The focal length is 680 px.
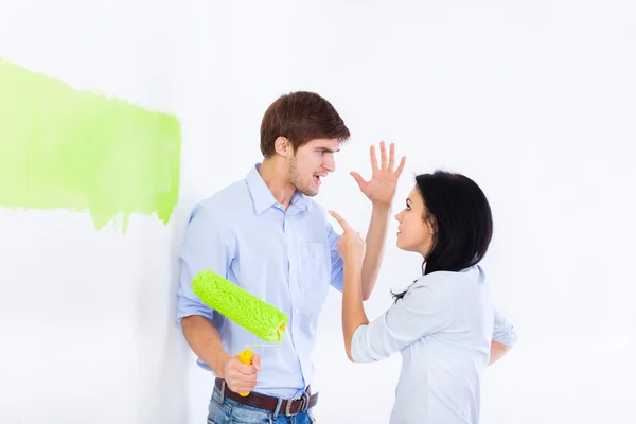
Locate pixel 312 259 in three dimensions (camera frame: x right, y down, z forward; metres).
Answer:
(-0.02, 0.13, 1.82)

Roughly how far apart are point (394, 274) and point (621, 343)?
1016 mm

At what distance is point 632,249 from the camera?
2.89 metres

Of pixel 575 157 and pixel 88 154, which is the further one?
pixel 575 157

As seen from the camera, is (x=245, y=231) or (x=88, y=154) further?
(x=245, y=231)

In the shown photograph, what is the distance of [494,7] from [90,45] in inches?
82.4

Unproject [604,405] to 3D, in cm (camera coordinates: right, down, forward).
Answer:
(120, 81, 286)

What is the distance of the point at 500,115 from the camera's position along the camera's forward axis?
284cm

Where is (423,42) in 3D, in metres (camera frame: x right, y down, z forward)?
(0.44, -0.70, 2.84)

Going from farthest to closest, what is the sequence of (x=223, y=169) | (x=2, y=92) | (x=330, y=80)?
(x=330, y=80), (x=223, y=169), (x=2, y=92)

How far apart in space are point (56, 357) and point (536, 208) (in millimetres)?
2243

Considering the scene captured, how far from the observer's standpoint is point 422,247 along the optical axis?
5.56 feet

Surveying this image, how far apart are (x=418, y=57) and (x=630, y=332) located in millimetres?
1469

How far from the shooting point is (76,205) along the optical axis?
112 cm

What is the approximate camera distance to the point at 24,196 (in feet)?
3.16

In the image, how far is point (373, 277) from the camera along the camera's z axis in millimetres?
2006

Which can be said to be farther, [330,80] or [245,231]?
[330,80]

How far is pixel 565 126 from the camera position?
2.85 metres

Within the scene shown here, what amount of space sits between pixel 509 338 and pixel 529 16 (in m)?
1.54

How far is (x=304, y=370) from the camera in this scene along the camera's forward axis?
1.71 m

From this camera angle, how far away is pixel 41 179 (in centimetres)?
101

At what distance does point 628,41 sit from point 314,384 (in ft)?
6.34

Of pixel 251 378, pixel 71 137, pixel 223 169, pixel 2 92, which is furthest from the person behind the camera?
pixel 223 169
